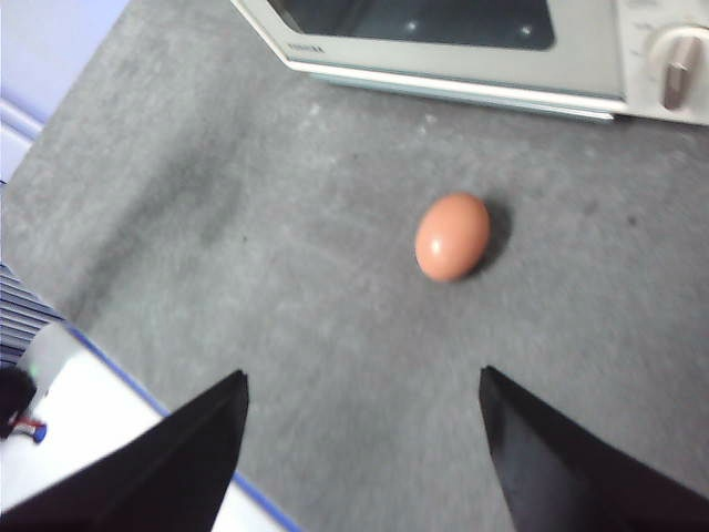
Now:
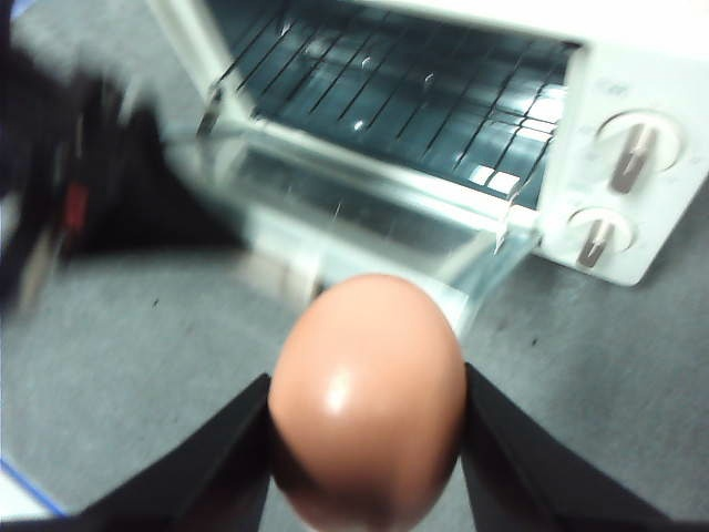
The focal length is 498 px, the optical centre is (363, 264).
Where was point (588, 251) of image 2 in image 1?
[672, 82]
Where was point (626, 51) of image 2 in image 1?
out of view
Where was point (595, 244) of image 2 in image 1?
[677, 70]
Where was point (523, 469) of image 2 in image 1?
on the gripper
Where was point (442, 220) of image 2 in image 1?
[507, 102]
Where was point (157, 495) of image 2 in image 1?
on the gripper
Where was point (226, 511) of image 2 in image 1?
on the gripper
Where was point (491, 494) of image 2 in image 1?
on the gripper
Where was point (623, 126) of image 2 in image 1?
out of view
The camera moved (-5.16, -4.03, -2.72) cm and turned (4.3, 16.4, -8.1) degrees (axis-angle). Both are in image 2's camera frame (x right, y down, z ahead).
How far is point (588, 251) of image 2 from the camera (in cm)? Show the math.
In image 1: (672, 82)
Lens distortion: small
Without the rotation = (672, 82) rotated by (-4.3, -16.4, 8.1) degrees = (513, 172)
Shift in y = 172 − 251 = -79 px
Pixels from centre = 172 − 264 = -92 px
Depth = (focal length × move down − pixels from centre × move ahead) ÷ shift = (498 × (-4.03) − (-92) × (-2.72)) ÷ (-79) = (-2006.94 − 250.24) ÷ (-79) = -2257.18 ÷ (-79) = 28.6 cm
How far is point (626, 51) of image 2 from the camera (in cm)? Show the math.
In image 1: out of view, so can't triangulate
Estimated depth ≈ 20.1 cm
